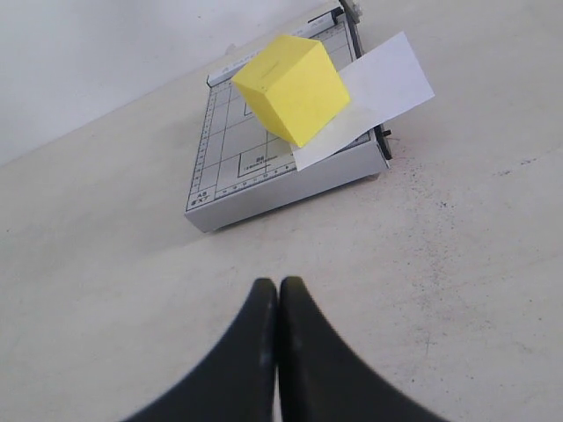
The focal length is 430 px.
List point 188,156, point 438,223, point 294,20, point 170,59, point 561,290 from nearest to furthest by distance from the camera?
1. point 561,290
2. point 438,223
3. point 188,156
4. point 294,20
5. point 170,59

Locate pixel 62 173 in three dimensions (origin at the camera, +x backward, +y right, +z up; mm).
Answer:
(-683, -340, 29)

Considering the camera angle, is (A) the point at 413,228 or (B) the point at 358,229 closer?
(A) the point at 413,228

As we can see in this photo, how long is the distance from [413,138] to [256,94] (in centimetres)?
13.4

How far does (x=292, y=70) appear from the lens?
0.327m

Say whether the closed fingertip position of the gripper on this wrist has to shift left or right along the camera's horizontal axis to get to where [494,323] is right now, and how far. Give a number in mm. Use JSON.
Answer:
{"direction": "right", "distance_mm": 118}

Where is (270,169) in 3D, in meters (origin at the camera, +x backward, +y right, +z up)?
(-0.362, -0.008, 0.019)

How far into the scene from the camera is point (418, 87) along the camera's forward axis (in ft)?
1.060

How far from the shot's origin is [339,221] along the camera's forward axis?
0.341 meters

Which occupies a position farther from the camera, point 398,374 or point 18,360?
point 18,360

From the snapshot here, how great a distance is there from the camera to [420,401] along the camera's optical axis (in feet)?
0.764

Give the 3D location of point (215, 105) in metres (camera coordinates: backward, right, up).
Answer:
(-0.486, -0.073, 0.097)

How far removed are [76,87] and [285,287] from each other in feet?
2.346

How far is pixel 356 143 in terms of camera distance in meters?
0.329

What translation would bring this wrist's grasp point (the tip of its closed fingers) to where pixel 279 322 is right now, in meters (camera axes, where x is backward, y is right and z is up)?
(0.022, 0.000, 0.002)

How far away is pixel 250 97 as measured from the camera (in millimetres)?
358

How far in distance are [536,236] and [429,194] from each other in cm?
7.5

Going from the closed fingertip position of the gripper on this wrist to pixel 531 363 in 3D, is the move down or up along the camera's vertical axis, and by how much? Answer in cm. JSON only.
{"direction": "down", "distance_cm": 5.4}

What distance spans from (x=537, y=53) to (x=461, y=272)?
20.7cm

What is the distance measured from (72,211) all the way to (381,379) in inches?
23.06

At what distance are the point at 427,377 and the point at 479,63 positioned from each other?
0.270 meters

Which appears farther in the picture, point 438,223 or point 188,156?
point 188,156

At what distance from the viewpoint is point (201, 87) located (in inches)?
25.00

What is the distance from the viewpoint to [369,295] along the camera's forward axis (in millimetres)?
287

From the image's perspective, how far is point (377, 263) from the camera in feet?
0.982

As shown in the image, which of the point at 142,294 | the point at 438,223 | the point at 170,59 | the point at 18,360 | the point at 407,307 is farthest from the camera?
the point at 170,59

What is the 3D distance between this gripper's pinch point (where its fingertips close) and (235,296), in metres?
0.232
